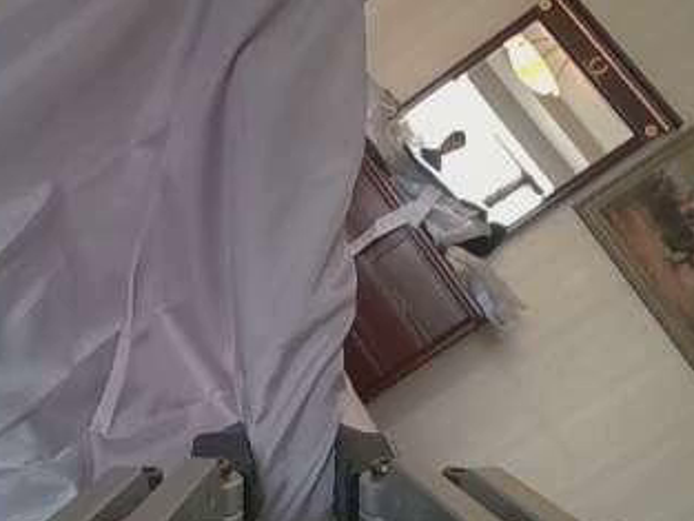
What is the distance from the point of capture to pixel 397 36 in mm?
3789

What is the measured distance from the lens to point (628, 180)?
11.691ft

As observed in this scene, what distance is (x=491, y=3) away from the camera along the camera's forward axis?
3.731 m

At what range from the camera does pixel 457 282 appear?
125.03 inches

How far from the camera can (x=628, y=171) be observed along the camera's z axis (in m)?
3.568

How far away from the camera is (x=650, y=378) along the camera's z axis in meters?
3.511

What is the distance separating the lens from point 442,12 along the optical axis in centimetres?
376.4

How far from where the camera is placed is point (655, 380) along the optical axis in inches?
138.07

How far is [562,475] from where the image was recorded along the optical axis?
139.37 inches
